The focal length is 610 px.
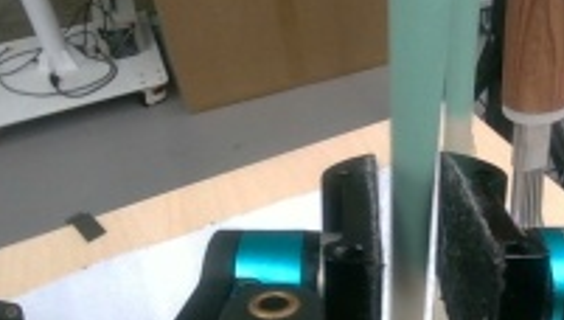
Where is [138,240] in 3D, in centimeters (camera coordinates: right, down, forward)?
(-14.0, 8.0, 62.4)

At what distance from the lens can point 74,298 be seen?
55.3 cm

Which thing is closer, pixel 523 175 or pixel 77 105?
pixel 523 175

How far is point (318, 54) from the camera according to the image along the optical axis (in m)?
2.026

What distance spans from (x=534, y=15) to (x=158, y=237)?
524mm

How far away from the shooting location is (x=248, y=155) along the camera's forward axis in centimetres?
178.2

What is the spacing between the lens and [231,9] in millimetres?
1874

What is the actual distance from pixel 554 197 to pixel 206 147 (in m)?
1.359

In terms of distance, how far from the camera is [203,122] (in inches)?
77.01

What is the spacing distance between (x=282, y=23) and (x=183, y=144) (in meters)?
0.484

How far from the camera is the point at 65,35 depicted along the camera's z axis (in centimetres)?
237.9

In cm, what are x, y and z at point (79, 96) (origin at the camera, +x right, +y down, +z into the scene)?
(-63.7, -20.0, 203.6)

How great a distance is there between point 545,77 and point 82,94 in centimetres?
204.4

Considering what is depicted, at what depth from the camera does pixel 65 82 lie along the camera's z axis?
213.2 cm

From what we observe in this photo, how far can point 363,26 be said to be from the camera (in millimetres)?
2018

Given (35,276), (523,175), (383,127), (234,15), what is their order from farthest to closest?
(234,15), (383,127), (35,276), (523,175)

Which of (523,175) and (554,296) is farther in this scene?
(523,175)

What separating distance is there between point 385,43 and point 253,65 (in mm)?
461

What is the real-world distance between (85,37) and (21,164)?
623mm

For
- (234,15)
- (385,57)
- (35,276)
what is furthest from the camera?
(385,57)

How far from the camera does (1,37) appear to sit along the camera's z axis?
98.57 inches

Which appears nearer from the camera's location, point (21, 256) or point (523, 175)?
point (523, 175)

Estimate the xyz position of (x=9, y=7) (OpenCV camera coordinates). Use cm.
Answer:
(-102.1, -57.8, 244.9)
